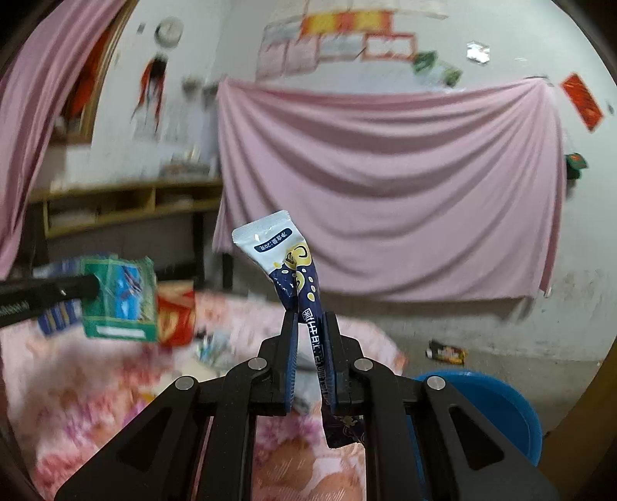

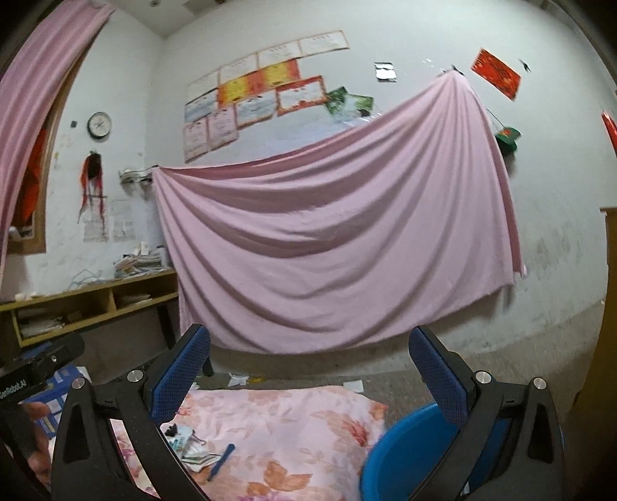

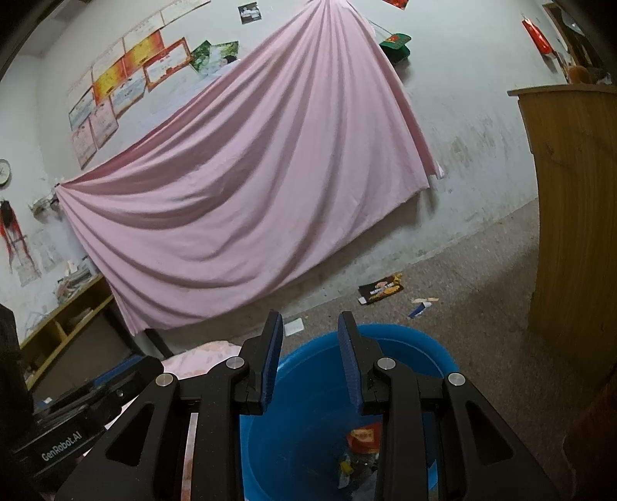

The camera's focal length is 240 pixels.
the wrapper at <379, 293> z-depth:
108cm
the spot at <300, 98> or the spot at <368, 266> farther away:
the spot at <368, 266>
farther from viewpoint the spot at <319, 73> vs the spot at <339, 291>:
the spot at <339, 291>
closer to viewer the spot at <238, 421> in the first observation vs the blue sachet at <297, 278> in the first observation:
the spot at <238, 421> in the first observation
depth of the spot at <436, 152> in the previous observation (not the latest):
88cm
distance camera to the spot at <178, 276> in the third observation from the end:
140cm
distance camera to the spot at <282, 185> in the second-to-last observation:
105cm
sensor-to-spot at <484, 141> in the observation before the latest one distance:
78cm
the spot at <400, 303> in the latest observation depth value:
96cm
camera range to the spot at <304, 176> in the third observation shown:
93cm
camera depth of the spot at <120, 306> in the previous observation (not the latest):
86cm
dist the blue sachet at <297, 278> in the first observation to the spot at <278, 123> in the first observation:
118cm
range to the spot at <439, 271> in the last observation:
100cm
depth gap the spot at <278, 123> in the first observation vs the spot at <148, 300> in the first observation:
92cm
